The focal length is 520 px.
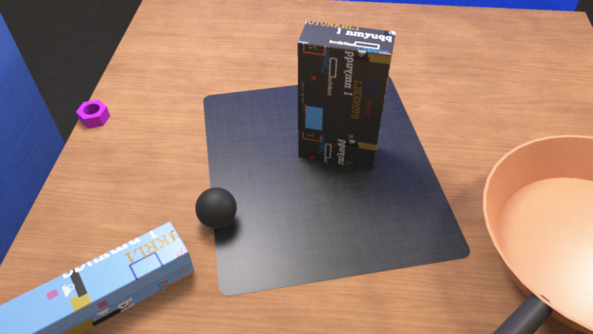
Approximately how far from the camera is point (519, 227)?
539mm

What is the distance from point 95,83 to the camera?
6.190 feet

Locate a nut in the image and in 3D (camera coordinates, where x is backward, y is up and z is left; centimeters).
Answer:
(93,114), at (-63.7, 6.5, 25.0)

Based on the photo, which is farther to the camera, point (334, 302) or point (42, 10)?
point (42, 10)

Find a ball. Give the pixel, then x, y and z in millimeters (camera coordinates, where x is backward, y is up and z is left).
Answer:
(216, 207), at (-515, -41, 80)

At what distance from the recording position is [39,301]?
450 mm

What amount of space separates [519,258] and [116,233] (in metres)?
0.41

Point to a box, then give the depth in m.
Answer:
(341, 92), 0.521 m

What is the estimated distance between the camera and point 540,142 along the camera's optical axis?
566 mm

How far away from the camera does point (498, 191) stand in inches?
21.41

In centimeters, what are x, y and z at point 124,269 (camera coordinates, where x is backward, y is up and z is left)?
(-47.1, -9.3, 15.7)

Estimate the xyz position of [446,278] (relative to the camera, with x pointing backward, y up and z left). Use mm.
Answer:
(-505, -108, -147)

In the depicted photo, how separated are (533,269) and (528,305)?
0.262 ft

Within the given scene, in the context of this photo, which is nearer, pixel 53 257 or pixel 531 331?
pixel 531 331

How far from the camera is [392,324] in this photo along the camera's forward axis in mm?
474

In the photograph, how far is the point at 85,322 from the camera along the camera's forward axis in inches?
18.21

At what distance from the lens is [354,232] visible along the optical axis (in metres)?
0.54

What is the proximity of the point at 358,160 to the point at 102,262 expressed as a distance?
0.951 feet

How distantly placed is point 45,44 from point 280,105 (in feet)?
5.69

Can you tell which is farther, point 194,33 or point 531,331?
point 194,33
